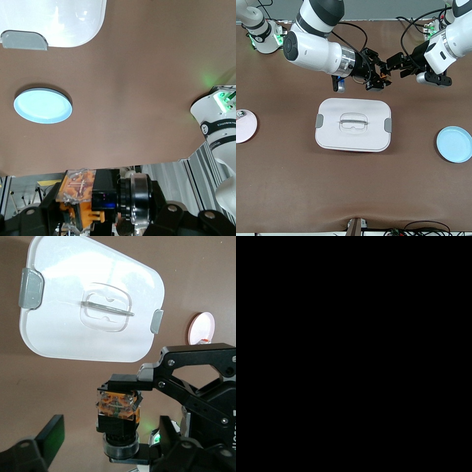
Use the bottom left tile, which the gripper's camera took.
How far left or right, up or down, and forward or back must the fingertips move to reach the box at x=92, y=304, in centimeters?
5.3 to the left, 14.6 up, 23.8 forward
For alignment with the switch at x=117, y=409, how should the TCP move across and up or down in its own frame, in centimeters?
0.6 to the right, 1.9 up
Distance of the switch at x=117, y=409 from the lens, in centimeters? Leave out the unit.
15.7
